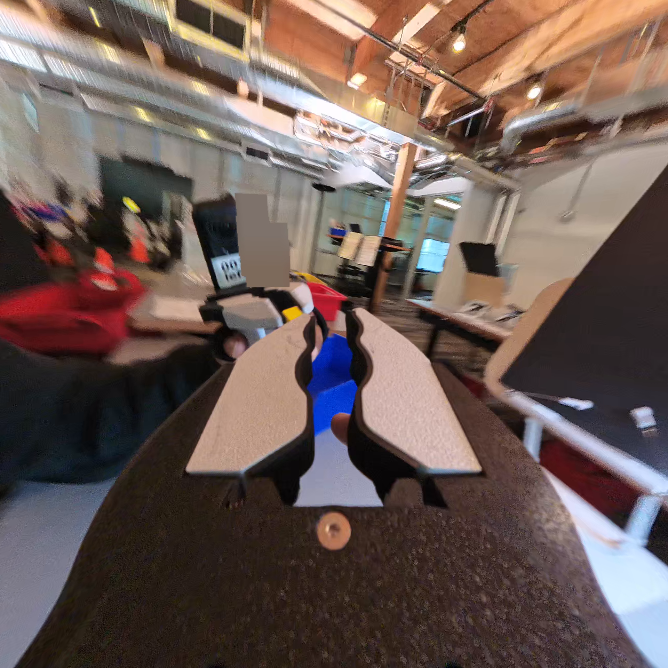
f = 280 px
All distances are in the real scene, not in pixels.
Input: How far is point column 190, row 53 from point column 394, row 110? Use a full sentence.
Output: The distance from point column 190, row 53 to point column 394, row 110 is 2.35 m.
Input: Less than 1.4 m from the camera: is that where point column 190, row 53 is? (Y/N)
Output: N
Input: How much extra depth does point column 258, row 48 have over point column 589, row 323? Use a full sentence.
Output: The additional distance from the camera to point column 258, row 48, beyond point column 589, row 323, is 2.40 m.
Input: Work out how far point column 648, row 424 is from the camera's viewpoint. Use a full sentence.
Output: Point column 648, row 424 sits 0.33 m from the camera.
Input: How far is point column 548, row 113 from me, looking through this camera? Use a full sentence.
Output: The camera sees point column 548, row 113 at a depth of 2.87 m.
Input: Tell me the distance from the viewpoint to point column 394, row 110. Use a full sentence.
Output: The camera depth at point column 394, row 110 is 3.61 m.
